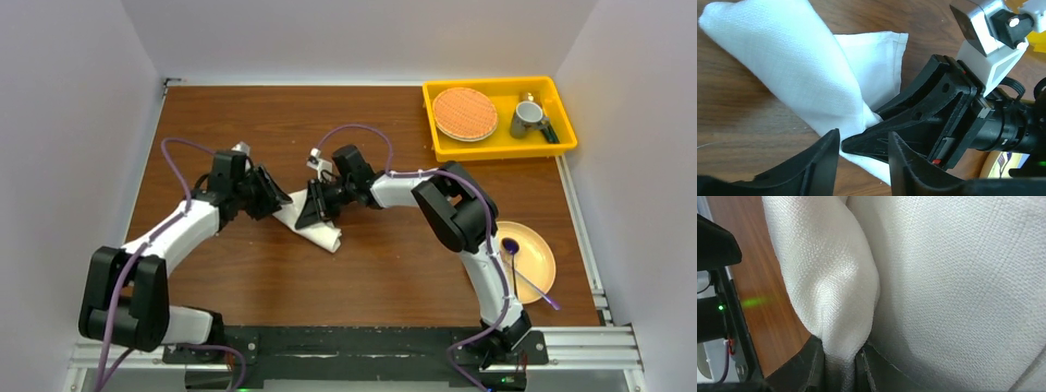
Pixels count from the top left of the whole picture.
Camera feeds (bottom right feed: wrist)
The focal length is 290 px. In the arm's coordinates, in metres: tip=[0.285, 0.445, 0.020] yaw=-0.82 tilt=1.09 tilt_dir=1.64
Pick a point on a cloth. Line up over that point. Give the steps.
Cloth: at (934, 249)
Where the gripper would land: (855, 329)
Gap right in the picture ~ 0.049 m
Gap up in the picture ~ 0.048 m
Picture right, in the arm's axes = (cos(yaw), sin(yaw)) = (cos(-0.82), sin(-0.82)) = (0.682, -0.731)
Picture up, in the arm's axes = (-sin(yaw), cos(yaw)) = (0.731, 0.682)
Move = gap right * picture right + gap up * picture up = 0.049 * (0.682, -0.731) + 0.048 * (0.731, 0.682) = (0.069, -0.003) m
Target = tip + move = (0.285, 0.445) + (0.069, -0.003) = (0.354, 0.442) m
Distance to move = sqrt(0.069**2 + (-0.003)**2) = 0.069 m
Lined up already (within 0.02 m)? 0.069 >= 0.02, so no
